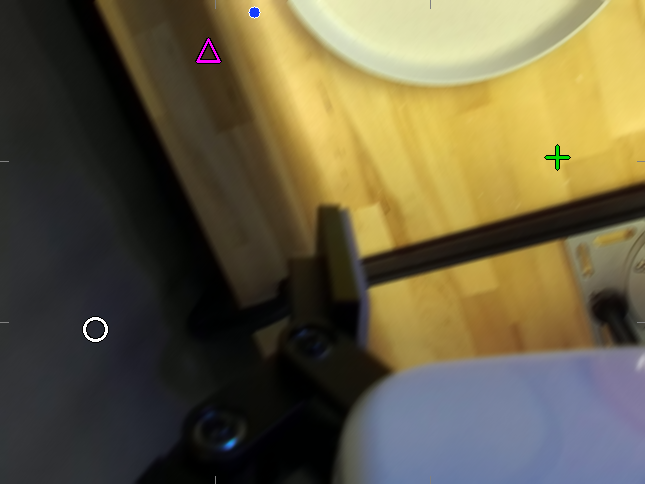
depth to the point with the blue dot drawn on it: 44.9 cm
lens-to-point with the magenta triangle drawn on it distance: 46.4 cm
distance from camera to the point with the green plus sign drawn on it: 46.9 cm
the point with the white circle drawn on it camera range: 47.9 cm
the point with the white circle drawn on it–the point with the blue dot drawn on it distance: 28.0 cm
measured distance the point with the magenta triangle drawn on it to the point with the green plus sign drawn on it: 27.8 cm
